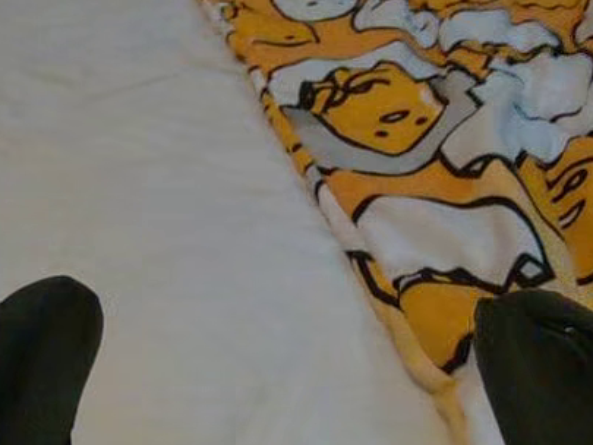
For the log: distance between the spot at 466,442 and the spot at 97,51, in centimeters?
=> About 62.5 centimeters apart.
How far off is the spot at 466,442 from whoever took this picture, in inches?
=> It's about 11.4 inches away.
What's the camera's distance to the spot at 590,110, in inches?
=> 18.9 inches, roughly.
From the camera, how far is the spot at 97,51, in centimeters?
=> The depth is 72.8 centimeters.
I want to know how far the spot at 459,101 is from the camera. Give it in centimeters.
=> Close to 51.3 centimeters.
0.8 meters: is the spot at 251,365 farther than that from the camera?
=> Nope
